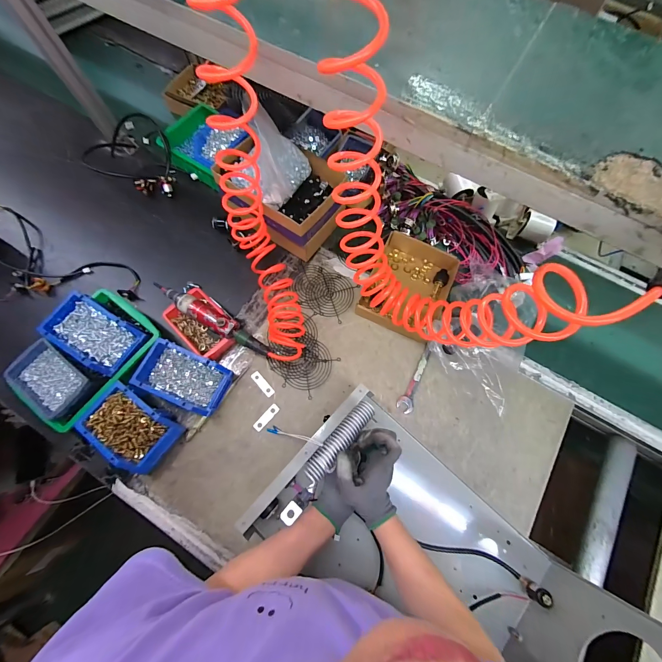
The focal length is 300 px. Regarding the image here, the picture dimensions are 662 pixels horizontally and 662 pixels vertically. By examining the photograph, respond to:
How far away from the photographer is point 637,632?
37.4 centimetres

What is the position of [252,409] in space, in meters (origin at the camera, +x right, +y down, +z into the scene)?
(-0.165, 0.165, 0.621)

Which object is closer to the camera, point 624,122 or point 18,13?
point 624,122

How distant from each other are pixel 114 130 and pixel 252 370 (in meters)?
0.734

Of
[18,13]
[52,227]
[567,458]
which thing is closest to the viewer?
[18,13]

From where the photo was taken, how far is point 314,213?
621mm

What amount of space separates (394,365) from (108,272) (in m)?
0.722

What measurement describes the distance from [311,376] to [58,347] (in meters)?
0.478

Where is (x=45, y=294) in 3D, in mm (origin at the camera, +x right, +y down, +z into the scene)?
(-669, -86, 694)

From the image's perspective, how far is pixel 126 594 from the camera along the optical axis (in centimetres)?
27.3

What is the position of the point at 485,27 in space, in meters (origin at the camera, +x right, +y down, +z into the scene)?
(0.213, -0.419, 0.409)

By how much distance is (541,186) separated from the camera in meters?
0.354

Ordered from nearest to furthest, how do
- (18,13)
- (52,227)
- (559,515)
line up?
(18,13) → (52,227) → (559,515)

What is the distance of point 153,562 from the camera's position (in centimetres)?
31.0

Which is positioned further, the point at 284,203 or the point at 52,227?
the point at 52,227

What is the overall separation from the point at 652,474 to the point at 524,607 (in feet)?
1.386

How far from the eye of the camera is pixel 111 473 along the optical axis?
1.896 feet

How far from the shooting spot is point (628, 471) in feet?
1.964

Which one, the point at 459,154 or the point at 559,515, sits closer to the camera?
the point at 459,154

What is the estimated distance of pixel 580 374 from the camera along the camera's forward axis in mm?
656

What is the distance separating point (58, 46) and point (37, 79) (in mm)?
543

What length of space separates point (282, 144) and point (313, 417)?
1.943ft

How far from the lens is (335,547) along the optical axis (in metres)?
0.542
